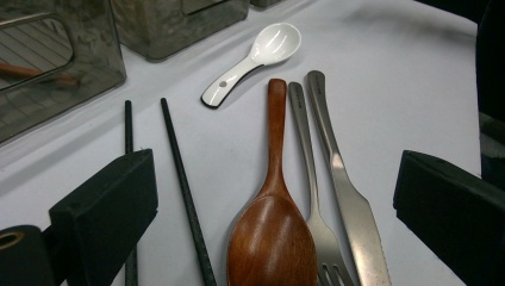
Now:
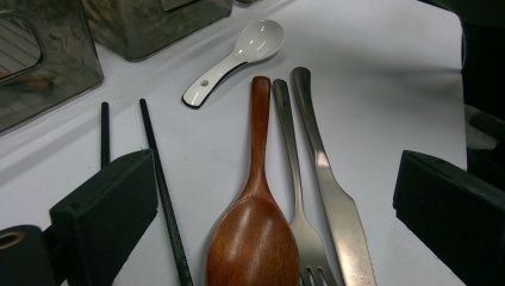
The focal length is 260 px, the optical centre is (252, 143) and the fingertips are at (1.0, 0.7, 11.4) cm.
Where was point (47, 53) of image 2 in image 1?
[77, 53]
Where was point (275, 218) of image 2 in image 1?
[292, 216]
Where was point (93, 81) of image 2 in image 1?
[116, 80]
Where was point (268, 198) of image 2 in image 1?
[285, 196]
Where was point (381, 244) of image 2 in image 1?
[395, 245]
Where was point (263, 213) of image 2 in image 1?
[281, 211]
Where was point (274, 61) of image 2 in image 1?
[289, 64]
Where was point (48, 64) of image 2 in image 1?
[77, 64]
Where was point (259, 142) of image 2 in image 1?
[276, 142]
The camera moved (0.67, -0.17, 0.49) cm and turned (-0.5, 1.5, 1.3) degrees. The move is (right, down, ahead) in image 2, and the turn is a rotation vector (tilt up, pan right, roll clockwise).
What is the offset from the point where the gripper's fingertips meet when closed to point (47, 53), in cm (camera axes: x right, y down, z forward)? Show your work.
Match in image 1: (77, 53)
Lens distortion: small
Corrected for the turn = (77, 53) rotated by (0.5, -1.5, -1.3) degrees = (64, 53)
Disparity in x = 64 - 47 = 17 px
Pixels from centre = 64 - 252 = -188 px
Depth = (focal length * move right - pixels from centre * move ahead) / disparity = (260 * 0.67 - (-188) * 0.49) / 17 = (174.2 - (-92.12)) / 17 = 266.32 / 17 = 15.7 cm
Right of the camera ~ -12.6 cm
Down from the camera ~ -5.5 cm
Offset = (right, down, depth) - fingertips = (-12.6, -5.5, 15.7) - (1.0, 0.7, 11.4) = (-13.6, -6.2, 4.3) cm
Between the fingers? no
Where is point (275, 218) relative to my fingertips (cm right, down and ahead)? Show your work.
Match in image 1: (292, 216)
Lens distortion: small
Corrected for the turn = (292, 216) rotated by (0.5, -1.5, -1.3) degrees = (287, 212)
Disparity in x = 287 - 275 = 12 px
Pixels from centre = 287 - 252 = 35 px
Depth = (focal length * move right - pixels from centre * move ahead) / disparity = (260 * 0.67 - 35 * 0.49) / 12 = (174.2 - 17.15) / 12 = 157.05 / 12 = 13.1 cm
Right of the camera = (x - centre x) * depth / focal length = (275 - 252) * 13.1 / 260 = 1.2 cm
Down from the camera = (y - centre y) * depth / focal length = (218 - 143) * 13.1 / 260 = 3.8 cm
Offset = (right, down, depth) - fingertips = (1.2, 3.8, 13.1) - (1.0, 0.7, 11.4) = (0.2, 3.1, 1.7) cm
Between the fingers? no
